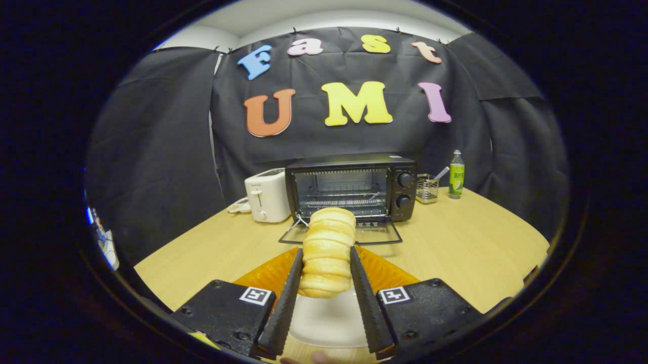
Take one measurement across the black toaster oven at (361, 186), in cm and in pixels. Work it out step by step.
Real size ~ 32.7 cm
Endpoints: (286, 188), (416, 186)
Size in pixels = sqrt((416 - 286)**2 + (188 - 186)**2) = 130 px
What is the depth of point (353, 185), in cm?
60.3
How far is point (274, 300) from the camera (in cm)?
6.1
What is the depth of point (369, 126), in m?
0.74
